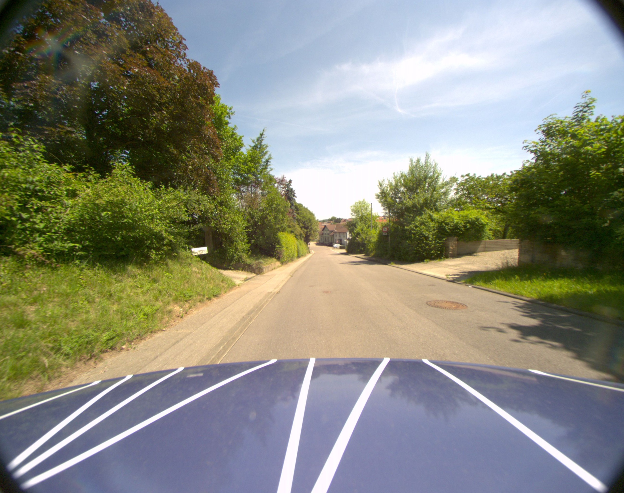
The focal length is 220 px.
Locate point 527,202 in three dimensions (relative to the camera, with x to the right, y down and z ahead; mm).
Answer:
(7500, -1629, 7656)

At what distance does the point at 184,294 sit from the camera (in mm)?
5333

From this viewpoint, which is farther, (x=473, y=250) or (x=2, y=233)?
(x=473, y=250)

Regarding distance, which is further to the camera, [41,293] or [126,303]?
[126,303]

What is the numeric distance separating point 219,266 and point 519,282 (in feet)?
38.8

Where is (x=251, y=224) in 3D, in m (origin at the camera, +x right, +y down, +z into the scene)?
(-3.88, -1.52, 13.82)

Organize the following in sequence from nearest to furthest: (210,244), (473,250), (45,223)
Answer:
(45,223)
(210,244)
(473,250)

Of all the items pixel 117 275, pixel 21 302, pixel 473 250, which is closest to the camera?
pixel 21 302

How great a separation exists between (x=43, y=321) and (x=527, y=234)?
12460 millimetres

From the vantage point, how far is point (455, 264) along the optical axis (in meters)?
11.9

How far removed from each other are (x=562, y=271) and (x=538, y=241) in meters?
1.25

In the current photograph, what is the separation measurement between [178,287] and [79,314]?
82.9 inches

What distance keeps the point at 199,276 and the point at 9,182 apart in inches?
164

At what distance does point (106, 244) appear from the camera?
4.42m

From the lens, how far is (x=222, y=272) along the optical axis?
441 inches

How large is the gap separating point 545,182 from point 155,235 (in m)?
11.1

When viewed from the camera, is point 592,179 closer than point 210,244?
Yes

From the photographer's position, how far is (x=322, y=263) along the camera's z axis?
21449 millimetres

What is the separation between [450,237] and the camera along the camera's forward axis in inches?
546

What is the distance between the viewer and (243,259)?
1172cm

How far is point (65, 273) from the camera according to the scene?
379cm

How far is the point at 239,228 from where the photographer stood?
12.2m

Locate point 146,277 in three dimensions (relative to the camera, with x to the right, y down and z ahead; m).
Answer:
(-3.85, 0.66, 5.06)
